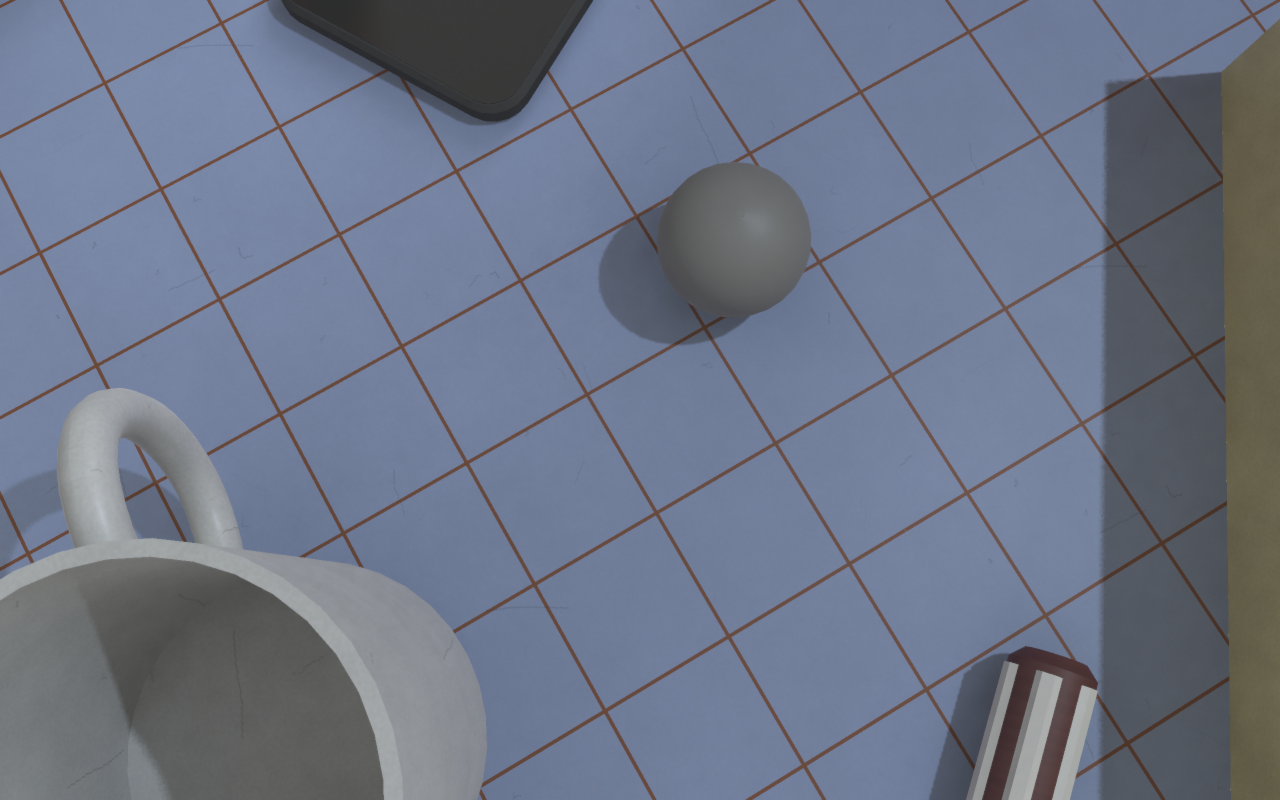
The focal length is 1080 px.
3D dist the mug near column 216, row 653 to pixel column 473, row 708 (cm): 6.6
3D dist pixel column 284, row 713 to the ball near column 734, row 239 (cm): 15.5
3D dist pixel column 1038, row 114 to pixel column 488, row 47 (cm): 14.9
